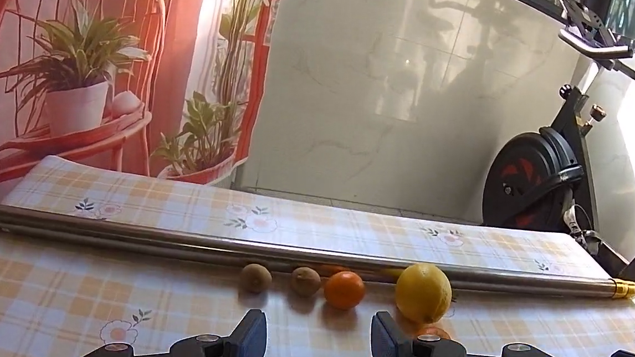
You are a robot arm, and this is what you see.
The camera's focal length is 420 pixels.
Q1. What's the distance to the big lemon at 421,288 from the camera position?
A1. ~376 millimeters.

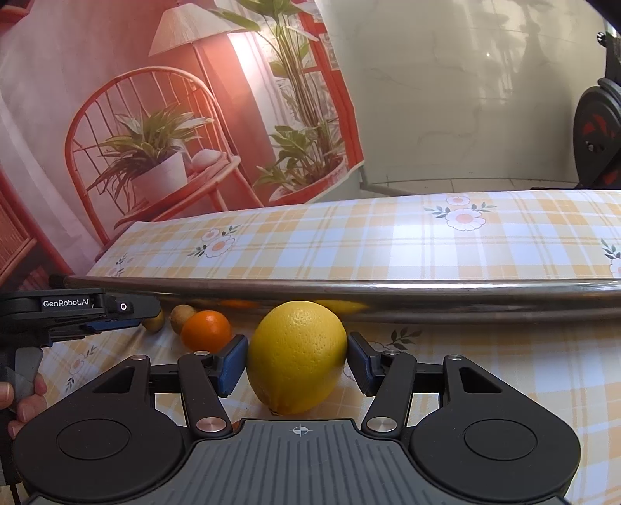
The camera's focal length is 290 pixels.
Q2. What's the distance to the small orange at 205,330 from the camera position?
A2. ~197 millimeters.

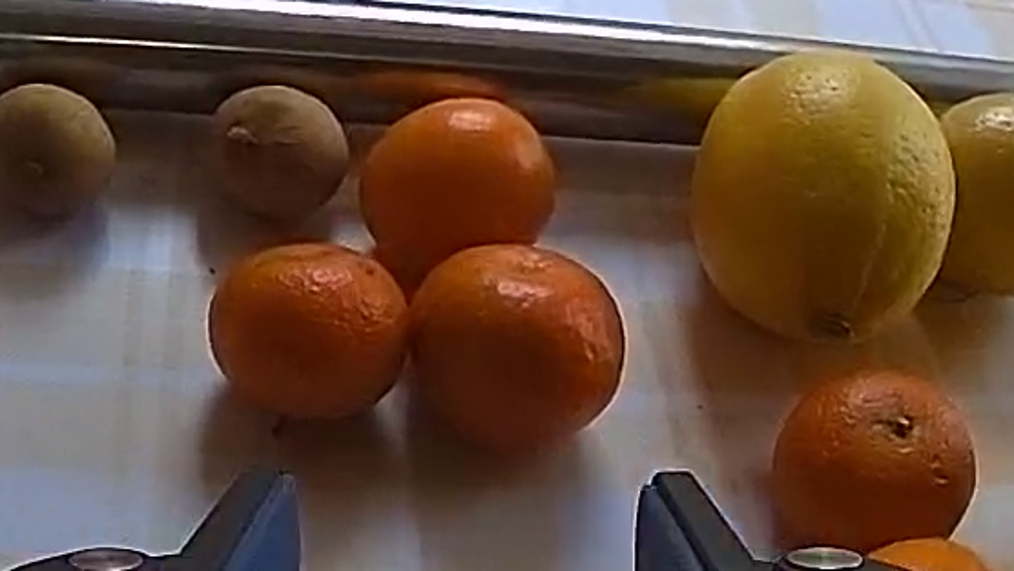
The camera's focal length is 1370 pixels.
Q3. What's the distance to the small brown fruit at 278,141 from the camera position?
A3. ~267 millimeters.

